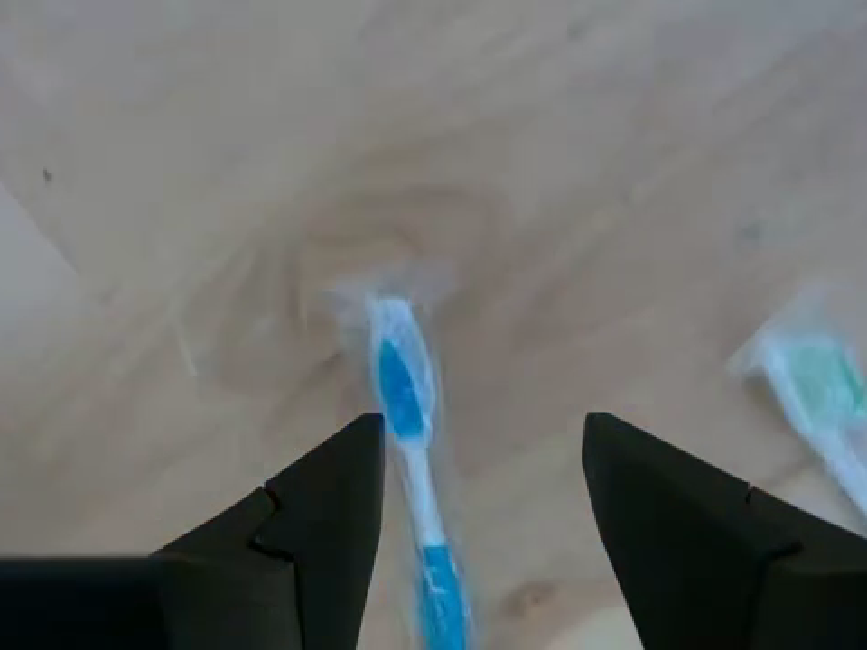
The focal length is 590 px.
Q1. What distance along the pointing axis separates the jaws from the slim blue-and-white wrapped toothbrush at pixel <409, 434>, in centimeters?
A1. Around 3.7 centimeters.

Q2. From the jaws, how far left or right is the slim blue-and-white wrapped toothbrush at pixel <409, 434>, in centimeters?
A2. 1.5 centimeters to the left.

